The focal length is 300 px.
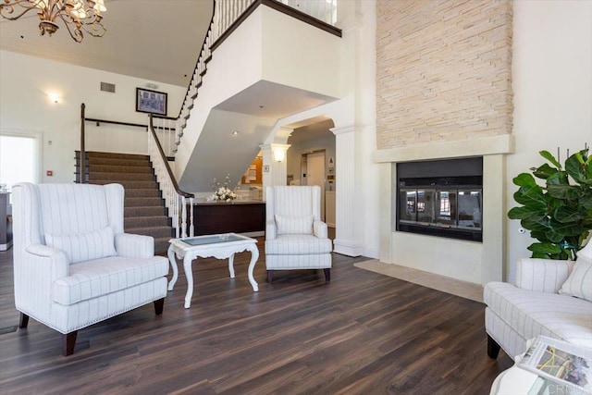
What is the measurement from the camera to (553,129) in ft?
9.84

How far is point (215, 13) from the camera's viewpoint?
5.33m

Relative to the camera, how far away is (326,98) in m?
4.91

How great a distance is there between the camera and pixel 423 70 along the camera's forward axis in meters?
3.92

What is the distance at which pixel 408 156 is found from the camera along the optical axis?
4.08 meters

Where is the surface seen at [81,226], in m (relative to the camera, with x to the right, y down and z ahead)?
(-1.87, 0.25, 2.63)

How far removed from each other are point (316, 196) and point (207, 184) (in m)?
4.35

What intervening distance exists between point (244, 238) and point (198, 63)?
175 inches

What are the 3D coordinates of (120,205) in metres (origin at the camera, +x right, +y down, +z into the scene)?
(-1.70, 0.08, 2.92)

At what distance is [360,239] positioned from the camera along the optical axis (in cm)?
488

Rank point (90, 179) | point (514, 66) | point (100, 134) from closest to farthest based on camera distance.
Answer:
point (514, 66), point (90, 179), point (100, 134)

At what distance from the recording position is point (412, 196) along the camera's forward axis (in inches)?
171

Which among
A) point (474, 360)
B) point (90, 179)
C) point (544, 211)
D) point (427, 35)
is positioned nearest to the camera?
point (474, 360)

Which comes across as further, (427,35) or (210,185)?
(210,185)

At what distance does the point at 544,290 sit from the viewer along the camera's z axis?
191 centimetres

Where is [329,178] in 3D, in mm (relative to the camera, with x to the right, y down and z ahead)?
(954, -549, 8508)

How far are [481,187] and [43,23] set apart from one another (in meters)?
5.22

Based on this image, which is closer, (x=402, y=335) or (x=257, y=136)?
(x=402, y=335)

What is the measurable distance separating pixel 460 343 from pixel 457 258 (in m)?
1.78

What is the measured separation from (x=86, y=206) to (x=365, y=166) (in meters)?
3.77

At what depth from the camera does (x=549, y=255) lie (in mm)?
2541

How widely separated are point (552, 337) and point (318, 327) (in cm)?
148

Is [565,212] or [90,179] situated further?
[90,179]
